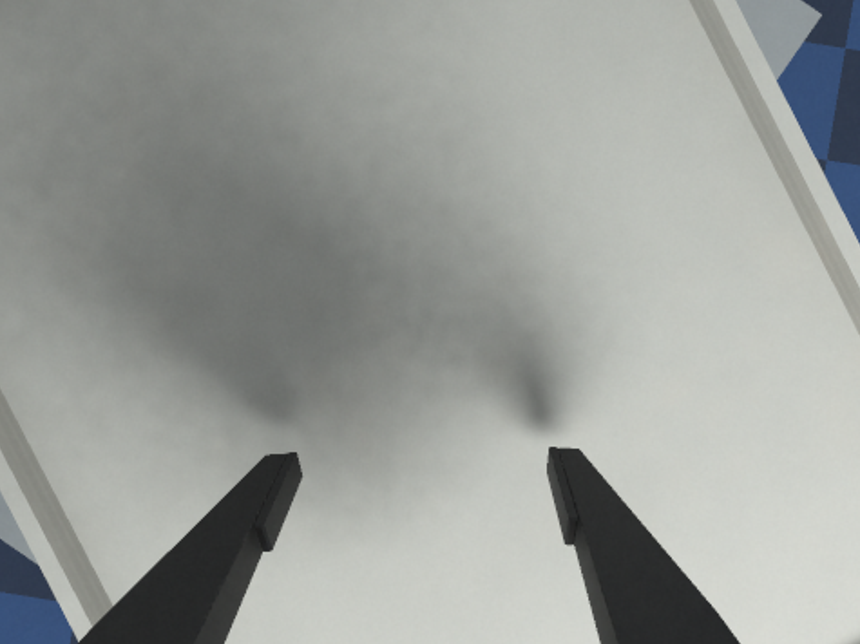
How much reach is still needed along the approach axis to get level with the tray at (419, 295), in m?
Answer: That'd be 0.030 m.
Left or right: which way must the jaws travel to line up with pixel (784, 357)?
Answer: Right, as far as I can tell.
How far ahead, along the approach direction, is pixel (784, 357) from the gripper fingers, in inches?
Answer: 0.8 in forward.
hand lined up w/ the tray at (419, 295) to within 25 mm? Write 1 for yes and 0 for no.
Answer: 0
